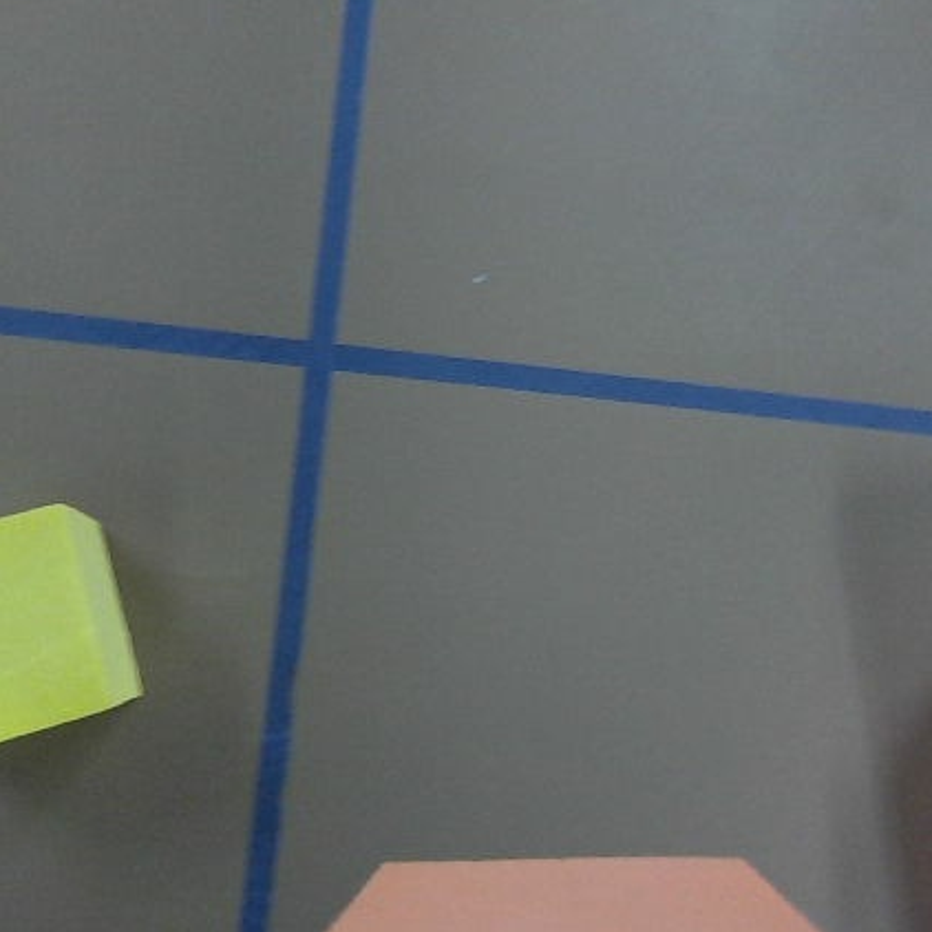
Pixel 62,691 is 64 mm above the table.
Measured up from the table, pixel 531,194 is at 0 mm.
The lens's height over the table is 375 mm.
